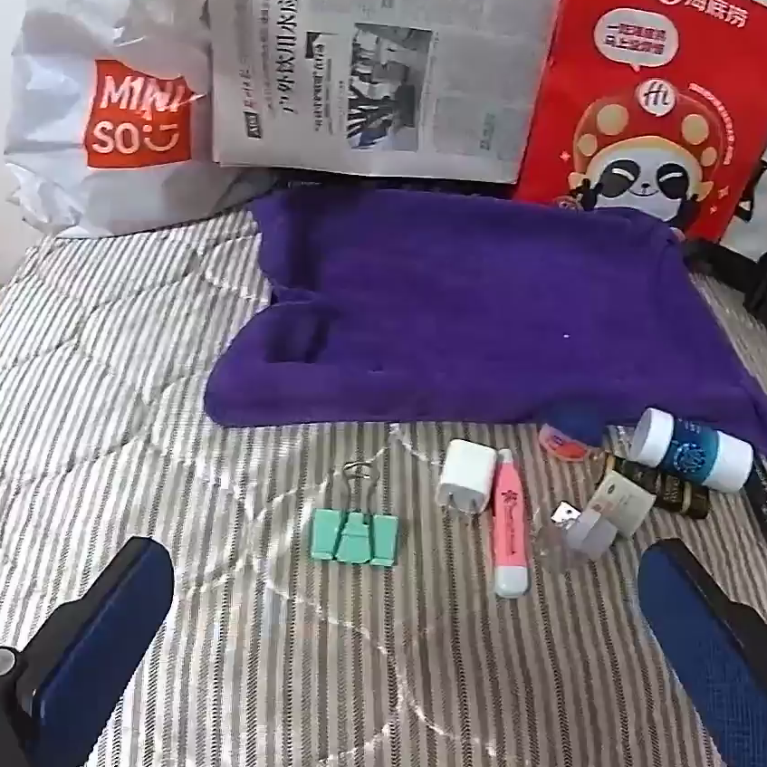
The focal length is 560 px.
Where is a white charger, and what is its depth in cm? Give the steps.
Pixel: (466, 476)
Edges: (458, 511), (475, 443)
Apparent size = √((475 − 458)² + (511 − 443)²) = 70 px
True size ≈ 3.7 cm
Depth = focal length × true size / apparent size = 560 × 3.7 / 70 = 29.6 cm
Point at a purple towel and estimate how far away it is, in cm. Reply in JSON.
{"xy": [470, 315], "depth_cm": 39.5}
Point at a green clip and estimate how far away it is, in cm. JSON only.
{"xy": [355, 534], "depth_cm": 26.4}
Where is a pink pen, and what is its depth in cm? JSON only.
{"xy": [508, 522], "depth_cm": 28.1}
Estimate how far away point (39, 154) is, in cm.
35.3
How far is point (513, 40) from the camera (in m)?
0.369
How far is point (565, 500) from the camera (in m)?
0.306
